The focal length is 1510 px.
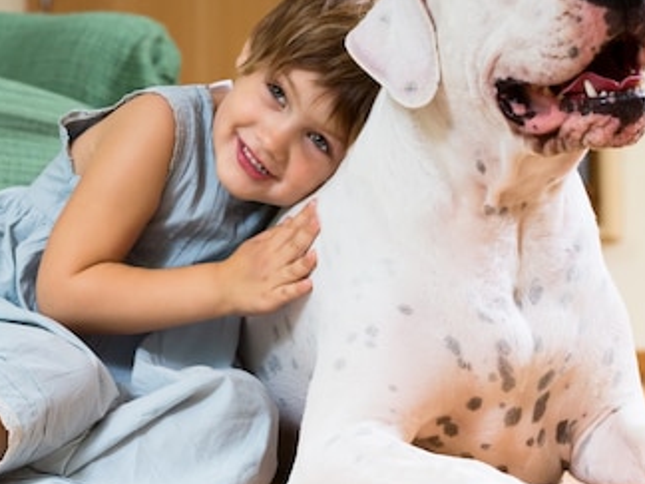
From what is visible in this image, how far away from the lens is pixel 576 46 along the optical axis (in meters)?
1.23

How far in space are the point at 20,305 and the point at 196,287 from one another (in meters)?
0.22

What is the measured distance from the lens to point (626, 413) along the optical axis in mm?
1427

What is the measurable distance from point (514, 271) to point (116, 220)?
43 centimetres

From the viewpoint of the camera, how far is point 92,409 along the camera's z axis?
1.49 m

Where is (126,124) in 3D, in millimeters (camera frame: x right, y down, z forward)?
(-210, -126, 1612)

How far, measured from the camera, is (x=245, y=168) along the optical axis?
5.26ft

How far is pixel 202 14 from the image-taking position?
4.43 metres

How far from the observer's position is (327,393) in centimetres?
137

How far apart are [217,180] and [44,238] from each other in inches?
7.9

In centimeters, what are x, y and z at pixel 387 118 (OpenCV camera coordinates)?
(6, -12, 144)

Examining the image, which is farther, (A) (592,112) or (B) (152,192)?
(B) (152,192)

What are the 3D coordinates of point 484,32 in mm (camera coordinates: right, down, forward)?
(142, -183, 1323)

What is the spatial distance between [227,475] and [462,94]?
0.45 meters

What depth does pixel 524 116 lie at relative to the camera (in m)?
1.29

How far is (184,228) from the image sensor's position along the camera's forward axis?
1.64m

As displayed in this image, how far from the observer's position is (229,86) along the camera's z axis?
68.6 inches

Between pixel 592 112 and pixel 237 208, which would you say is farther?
pixel 237 208

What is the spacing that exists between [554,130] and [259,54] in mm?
449

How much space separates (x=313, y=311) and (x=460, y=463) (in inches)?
10.7

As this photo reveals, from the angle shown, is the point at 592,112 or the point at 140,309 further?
the point at 140,309
